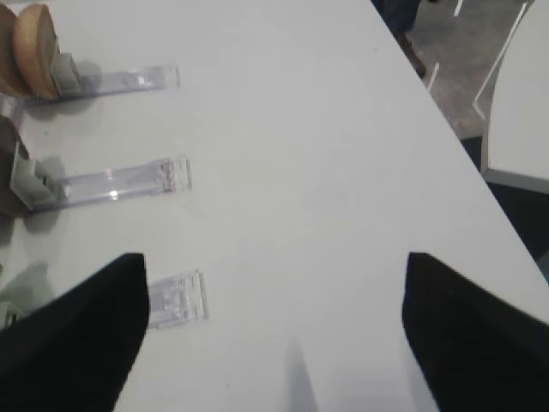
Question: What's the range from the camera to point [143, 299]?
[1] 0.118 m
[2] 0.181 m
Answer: 1

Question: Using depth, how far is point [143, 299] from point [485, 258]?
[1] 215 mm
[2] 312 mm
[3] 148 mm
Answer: 2

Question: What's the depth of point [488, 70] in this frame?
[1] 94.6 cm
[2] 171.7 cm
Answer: 2

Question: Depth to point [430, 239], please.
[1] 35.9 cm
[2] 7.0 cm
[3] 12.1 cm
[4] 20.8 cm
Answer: 1

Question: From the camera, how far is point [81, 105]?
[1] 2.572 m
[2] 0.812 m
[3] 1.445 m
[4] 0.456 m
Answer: 4

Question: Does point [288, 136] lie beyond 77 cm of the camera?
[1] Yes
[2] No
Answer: 2

